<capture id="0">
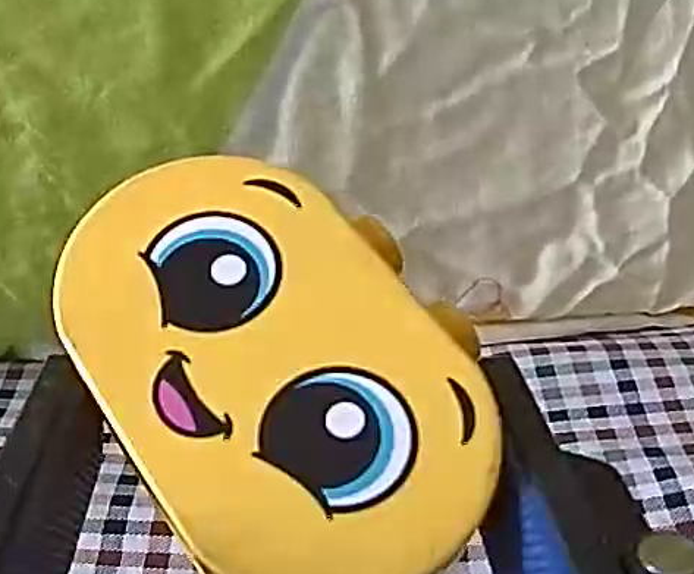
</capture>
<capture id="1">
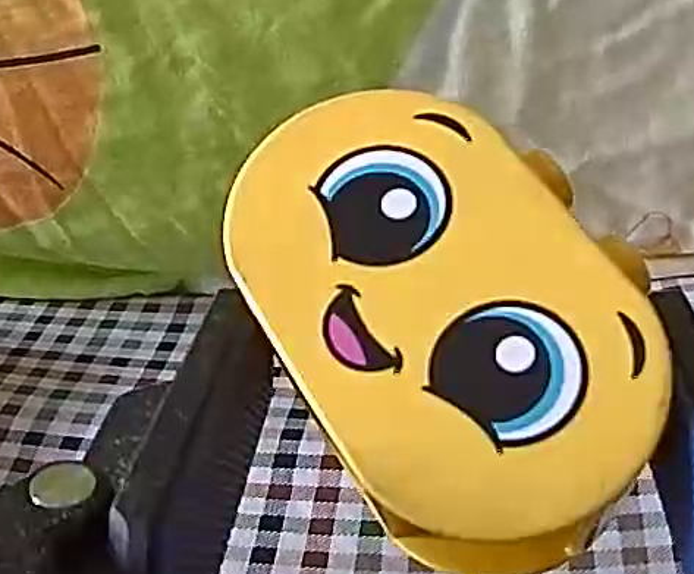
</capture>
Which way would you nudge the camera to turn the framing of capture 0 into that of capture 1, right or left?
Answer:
left
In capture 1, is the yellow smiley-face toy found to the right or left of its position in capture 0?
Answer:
right
